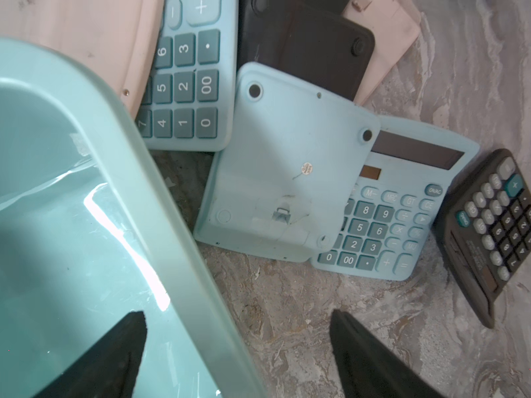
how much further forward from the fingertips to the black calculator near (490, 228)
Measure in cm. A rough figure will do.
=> 14
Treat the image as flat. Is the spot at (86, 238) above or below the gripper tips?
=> Above.
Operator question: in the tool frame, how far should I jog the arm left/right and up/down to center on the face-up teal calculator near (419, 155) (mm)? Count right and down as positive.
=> [+162, -29]
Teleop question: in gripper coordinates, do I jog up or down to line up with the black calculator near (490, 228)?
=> down
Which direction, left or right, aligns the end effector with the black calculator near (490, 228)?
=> right
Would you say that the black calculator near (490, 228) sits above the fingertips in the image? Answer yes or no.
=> Yes.
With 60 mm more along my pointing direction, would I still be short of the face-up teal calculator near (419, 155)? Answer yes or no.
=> Yes.
